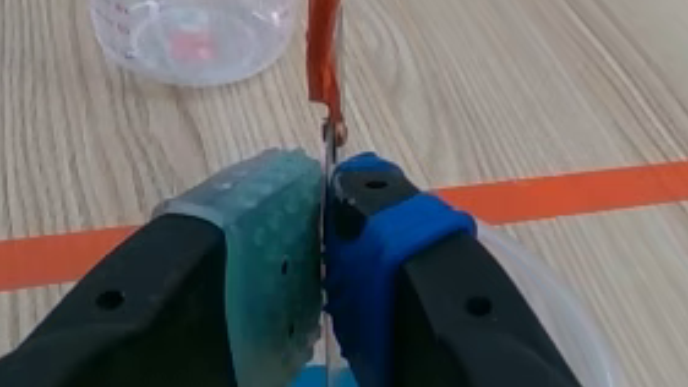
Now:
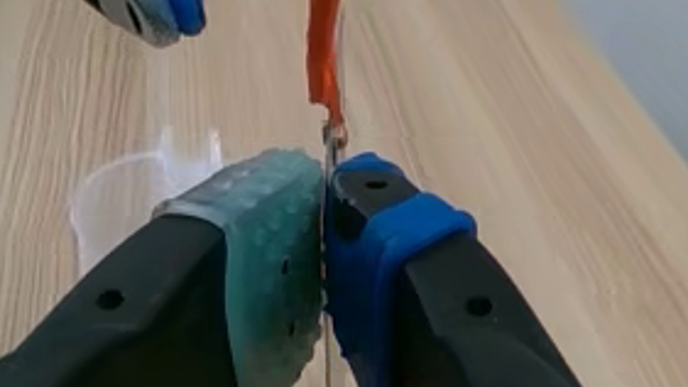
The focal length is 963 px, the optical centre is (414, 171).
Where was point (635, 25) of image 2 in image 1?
out of view
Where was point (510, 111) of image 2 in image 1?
out of view
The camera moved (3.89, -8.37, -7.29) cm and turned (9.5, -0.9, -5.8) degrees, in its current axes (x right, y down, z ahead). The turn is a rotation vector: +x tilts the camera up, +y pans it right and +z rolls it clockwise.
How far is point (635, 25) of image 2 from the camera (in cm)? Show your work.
Same point in image 1: out of view, so can't triangulate
Estimated depth ≈ 109.4 cm
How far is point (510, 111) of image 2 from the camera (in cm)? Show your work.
Same point in image 1: out of view, so can't triangulate
Estimated depth ≈ 72.2 cm
